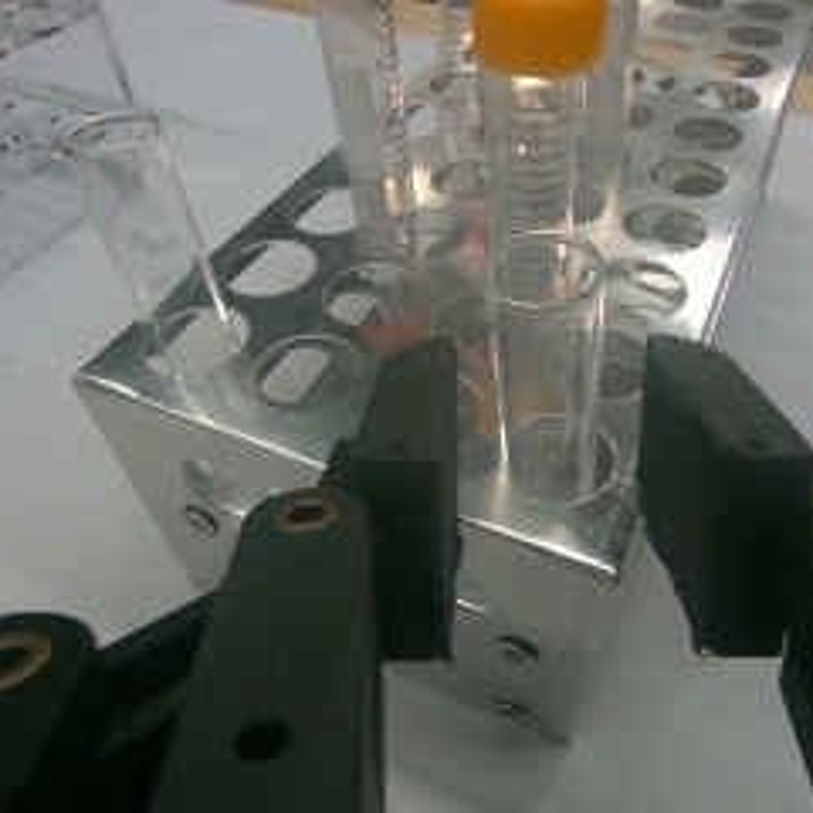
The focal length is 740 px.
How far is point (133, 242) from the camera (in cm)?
11.9
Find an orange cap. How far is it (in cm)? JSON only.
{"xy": [540, 38], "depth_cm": 11.0}
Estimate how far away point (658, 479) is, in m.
0.10
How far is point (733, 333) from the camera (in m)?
0.25
